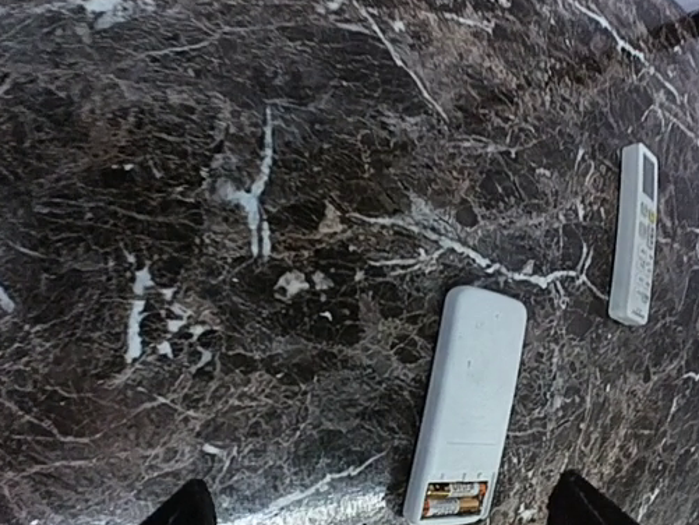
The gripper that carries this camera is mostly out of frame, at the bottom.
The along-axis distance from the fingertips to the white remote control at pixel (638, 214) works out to 260 millimetres.
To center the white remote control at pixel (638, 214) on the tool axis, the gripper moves 205 millimetres to the right and 24 millimetres down.
